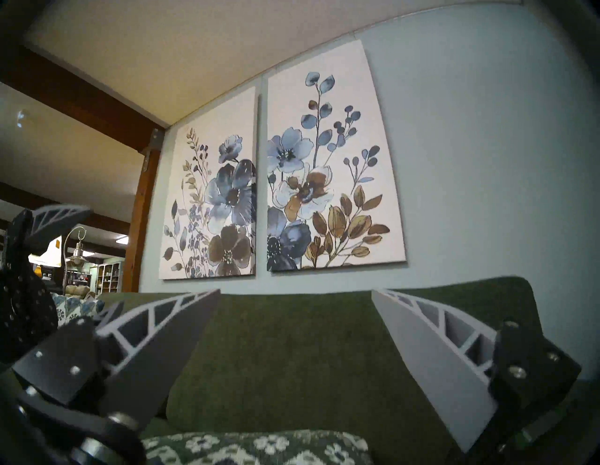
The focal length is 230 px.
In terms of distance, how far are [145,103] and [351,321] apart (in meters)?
2.210

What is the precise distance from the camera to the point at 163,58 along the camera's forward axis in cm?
132.2

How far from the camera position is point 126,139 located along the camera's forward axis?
1.779 m

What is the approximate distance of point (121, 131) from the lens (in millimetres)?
1683

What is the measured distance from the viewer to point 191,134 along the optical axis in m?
1.652

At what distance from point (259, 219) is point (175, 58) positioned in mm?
1280

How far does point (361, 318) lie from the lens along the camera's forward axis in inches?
20.60

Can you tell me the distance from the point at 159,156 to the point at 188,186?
73.3 centimetres

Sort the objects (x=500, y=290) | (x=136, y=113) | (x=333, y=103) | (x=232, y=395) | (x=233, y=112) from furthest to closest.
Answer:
(x=136, y=113), (x=233, y=112), (x=333, y=103), (x=232, y=395), (x=500, y=290)

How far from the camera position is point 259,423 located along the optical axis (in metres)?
0.464

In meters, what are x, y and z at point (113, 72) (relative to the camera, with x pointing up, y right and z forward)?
(1.166, -1.342, 1.335)

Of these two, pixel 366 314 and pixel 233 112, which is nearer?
pixel 366 314

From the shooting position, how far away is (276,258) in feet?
3.518

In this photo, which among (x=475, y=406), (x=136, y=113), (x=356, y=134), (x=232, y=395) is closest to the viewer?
(x=475, y=406)

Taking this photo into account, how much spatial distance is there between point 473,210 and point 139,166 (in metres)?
3.201

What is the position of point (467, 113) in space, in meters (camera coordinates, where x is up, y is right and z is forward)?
(0.487, 0.711, 0.818)

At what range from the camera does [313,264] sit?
979 millimetres

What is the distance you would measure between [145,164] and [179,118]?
510 mm

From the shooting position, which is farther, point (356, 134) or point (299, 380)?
point (356, 134)

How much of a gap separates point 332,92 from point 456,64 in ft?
2.007

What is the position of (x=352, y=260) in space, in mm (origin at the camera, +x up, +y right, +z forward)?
(-121, 226, 903)

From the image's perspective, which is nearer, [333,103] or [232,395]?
[232,395]

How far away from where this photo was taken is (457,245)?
0.760 m
